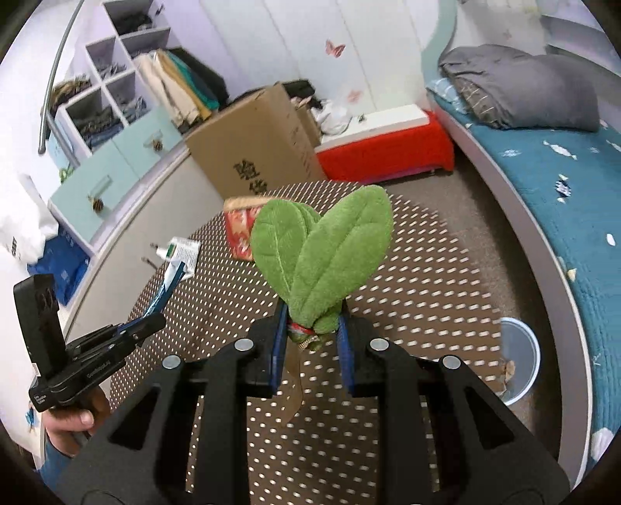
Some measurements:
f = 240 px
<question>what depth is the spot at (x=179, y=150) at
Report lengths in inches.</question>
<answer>~40.6 inches.</answer>
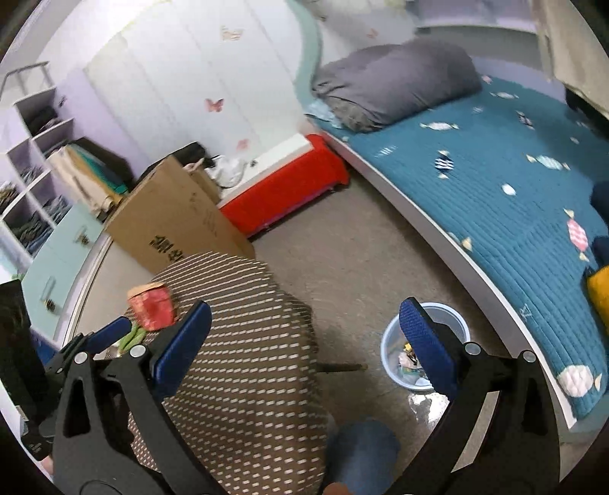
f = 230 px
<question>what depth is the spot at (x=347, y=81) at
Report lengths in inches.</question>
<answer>~38.1 inches.</answer>
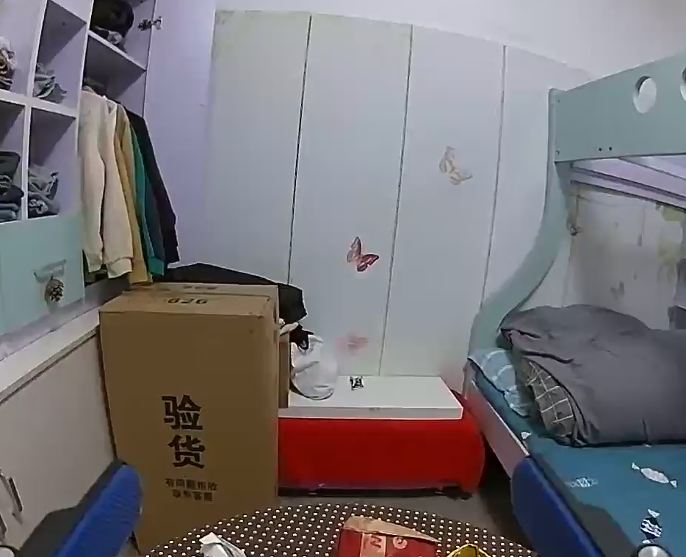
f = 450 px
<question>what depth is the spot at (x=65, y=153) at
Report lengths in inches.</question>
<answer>~41.3 inches.</answer>
